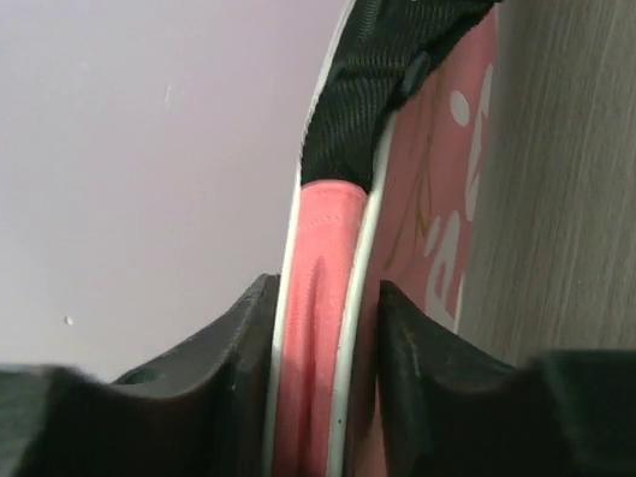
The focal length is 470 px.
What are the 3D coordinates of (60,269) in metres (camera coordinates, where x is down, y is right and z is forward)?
(0.023, -0.191, 0.358)

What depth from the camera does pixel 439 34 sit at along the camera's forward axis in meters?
0.103

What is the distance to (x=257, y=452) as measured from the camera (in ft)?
0.307

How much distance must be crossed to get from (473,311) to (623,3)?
246mm

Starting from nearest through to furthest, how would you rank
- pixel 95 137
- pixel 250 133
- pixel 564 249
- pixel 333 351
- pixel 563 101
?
pixel 333 351 < pixel 564 249 < pixel 563 101 < pixel 95 137 < pixel 250 133

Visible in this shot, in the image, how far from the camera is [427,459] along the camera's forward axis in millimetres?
70

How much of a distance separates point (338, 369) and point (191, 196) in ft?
1.118

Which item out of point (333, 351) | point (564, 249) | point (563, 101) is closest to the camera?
point (333, 351)

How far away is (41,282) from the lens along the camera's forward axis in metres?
0.352

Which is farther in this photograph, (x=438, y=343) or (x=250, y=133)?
(x=250, y=133)

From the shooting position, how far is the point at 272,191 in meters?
0.441

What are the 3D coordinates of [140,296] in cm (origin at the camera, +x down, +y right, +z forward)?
(4.7, -14.4, 38.8)

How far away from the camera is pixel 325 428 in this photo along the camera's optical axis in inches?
3.32

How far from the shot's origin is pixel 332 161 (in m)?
0.095

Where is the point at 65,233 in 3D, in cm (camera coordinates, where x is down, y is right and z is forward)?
(-0.4, -18.7, 35.7)

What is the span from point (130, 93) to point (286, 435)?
0.354m

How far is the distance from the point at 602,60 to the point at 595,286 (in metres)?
0.163

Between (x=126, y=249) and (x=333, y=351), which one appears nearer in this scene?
(x=333, y=351)

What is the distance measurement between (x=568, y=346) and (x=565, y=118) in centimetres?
16.4

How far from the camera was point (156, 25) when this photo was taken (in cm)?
37.9

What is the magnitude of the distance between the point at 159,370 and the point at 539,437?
0.060 m

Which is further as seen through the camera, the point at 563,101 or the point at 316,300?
the point at 563,101

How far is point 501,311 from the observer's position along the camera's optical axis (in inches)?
13.12
